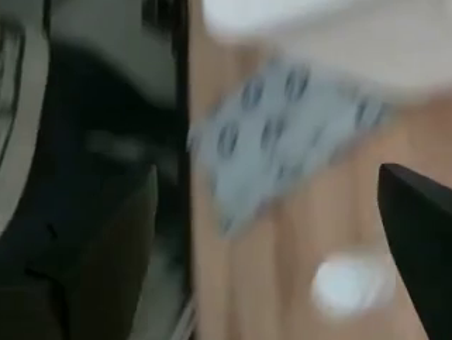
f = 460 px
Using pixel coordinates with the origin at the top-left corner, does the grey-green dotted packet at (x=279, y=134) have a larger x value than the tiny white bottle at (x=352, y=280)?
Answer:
no
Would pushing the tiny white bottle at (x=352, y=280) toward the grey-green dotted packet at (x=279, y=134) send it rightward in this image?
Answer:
no
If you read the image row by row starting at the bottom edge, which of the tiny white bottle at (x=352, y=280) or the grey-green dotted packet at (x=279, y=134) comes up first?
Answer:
the tiny white bottle
